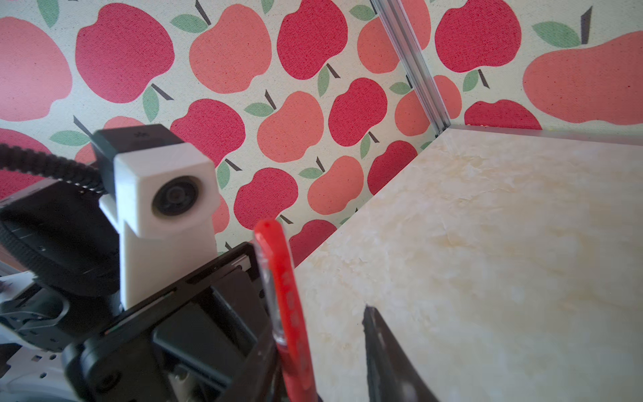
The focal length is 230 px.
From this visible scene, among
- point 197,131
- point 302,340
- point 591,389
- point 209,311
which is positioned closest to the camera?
point 302,340

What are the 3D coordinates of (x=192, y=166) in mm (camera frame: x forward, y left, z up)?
(95, 56, 10)

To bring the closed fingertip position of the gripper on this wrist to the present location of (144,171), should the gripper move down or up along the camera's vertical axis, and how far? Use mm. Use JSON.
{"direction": "up", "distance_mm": 57}

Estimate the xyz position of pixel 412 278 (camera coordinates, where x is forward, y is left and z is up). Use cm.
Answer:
(39.1, -15.2, -14.3)

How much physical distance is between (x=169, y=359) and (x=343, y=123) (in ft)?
1.92

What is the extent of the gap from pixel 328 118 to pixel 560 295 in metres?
0.53

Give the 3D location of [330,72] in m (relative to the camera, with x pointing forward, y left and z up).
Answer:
(0.576, -0.015, 0.285)

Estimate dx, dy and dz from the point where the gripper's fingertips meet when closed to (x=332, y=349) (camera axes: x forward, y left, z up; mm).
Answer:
(299, -14, -210)

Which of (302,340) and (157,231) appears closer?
(302,340)

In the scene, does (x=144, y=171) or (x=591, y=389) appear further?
(x=591, y=389)

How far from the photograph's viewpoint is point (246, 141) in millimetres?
566

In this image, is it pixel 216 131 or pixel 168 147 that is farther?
pixel 216 131

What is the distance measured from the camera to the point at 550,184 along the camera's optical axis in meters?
0.35

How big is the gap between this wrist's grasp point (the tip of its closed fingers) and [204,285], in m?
0.07

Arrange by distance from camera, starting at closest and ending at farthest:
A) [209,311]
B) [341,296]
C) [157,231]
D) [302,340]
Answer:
[302,340] < [157,231] < [209,311] < [341,296]

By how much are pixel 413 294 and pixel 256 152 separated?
461 millimetres

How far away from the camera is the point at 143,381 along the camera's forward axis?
10.6 cm

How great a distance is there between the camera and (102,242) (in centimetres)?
14.8

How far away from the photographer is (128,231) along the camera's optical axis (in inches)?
3.91

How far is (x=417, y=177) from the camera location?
0.57 m

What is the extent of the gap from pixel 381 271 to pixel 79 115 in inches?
27.03

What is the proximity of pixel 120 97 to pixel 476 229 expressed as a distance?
0.73 metres

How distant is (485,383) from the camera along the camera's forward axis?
0.819 ft

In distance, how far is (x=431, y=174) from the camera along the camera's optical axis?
21.41 inches

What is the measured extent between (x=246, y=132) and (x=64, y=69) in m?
0.35

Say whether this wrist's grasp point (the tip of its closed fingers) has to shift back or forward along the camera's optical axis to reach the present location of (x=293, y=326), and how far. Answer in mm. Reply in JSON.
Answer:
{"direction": "back", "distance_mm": 27}

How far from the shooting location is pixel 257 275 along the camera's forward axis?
167 millimetres
